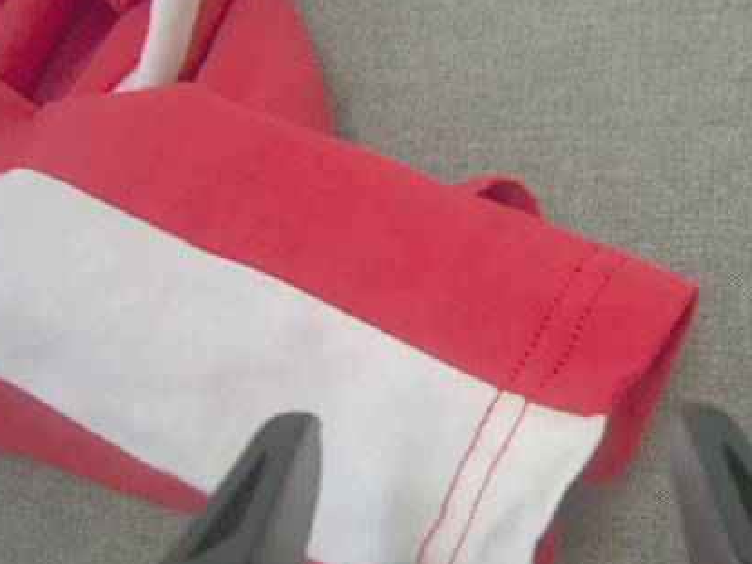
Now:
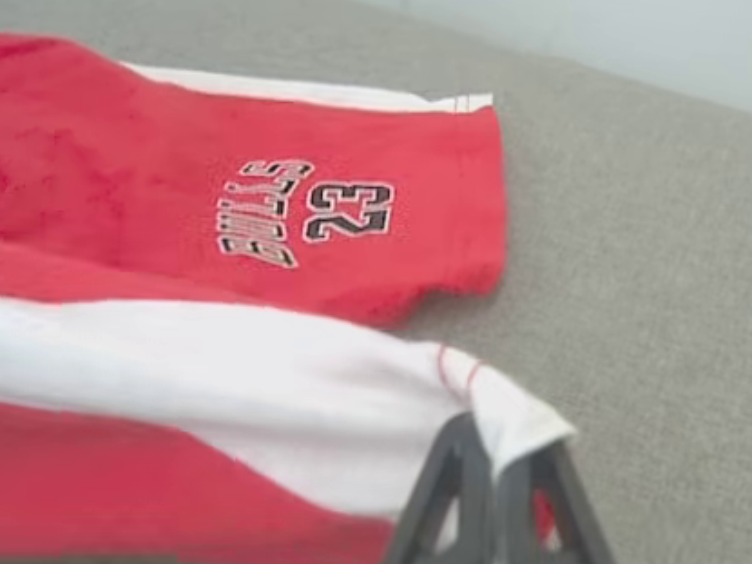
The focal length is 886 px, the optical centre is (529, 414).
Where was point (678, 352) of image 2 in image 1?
out of view
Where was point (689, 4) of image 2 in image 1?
out of view
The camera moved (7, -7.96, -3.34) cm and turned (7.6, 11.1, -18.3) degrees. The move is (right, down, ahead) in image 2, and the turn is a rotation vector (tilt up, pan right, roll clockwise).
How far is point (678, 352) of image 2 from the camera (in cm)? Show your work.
Same point in image 1: out of view, so can't triangulate
Estimated depth: about 31.0 cm
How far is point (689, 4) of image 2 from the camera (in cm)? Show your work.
Same point in image 1: out of view, so can't triangulate
Estimated depth: about 56.3 cm
